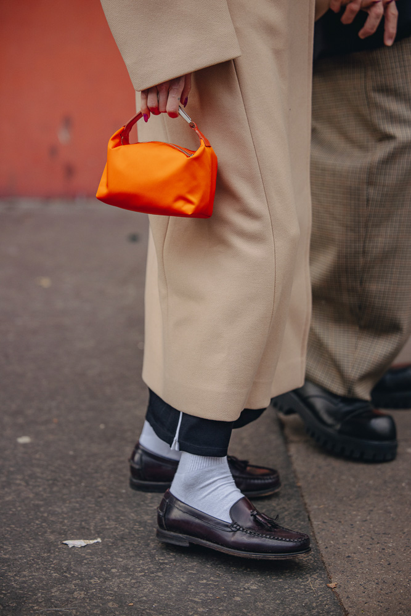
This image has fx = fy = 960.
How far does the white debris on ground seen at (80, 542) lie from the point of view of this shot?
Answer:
roughly 1.72 m
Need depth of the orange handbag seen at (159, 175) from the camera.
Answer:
roughly 1.52 m
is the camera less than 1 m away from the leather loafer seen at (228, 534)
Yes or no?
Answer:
no
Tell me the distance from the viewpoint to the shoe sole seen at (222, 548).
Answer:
roughly 1.66 m
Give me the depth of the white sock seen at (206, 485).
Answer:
roughly 1.70 m
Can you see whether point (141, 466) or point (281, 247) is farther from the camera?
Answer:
point (141, 466)
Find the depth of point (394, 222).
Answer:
roughly 2.02 m
